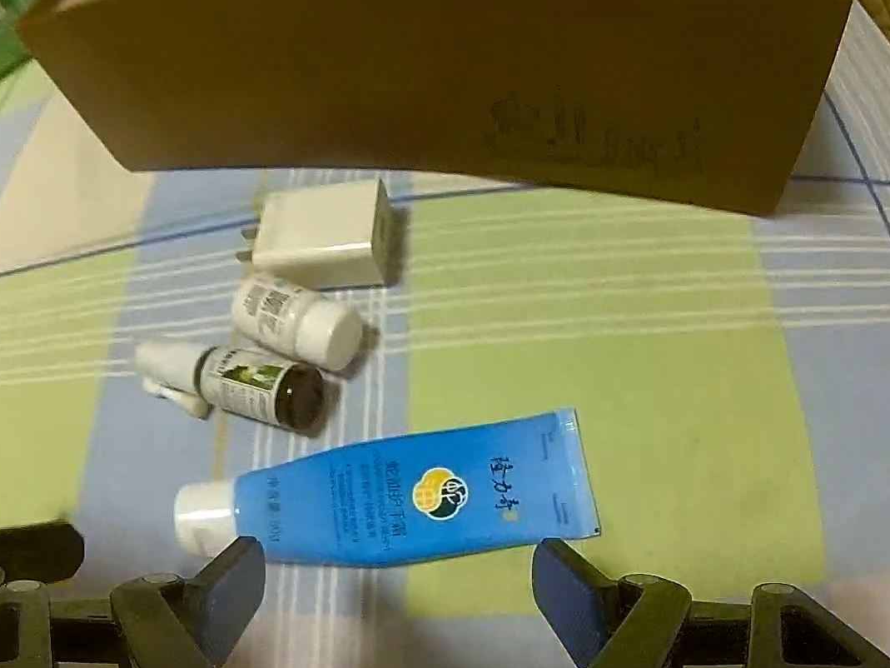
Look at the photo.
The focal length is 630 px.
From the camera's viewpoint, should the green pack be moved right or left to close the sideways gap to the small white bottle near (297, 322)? right
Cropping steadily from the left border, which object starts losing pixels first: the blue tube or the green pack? the green pack
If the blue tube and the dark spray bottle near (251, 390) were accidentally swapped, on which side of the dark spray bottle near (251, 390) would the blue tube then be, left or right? left
